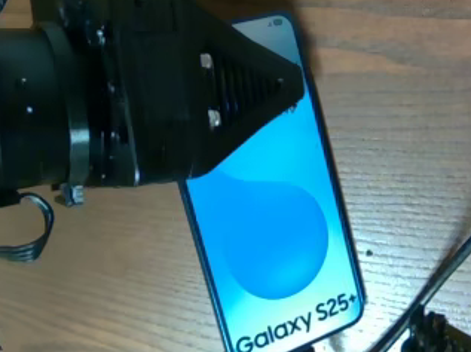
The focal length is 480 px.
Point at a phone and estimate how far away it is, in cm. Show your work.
Location: (266, 216)
Endpoints: (185, 211), (336, 174)
Span in the image = √((336 - 185)² + (211 - 174)²) = 155 px
Actual span ≈ 7.4 cm
Depth = focal length × actual span / span in the image = 480 × 7.4 / 155 = 22.9 cm
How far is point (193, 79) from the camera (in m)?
0.162
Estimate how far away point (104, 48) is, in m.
0.153
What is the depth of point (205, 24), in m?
0.170
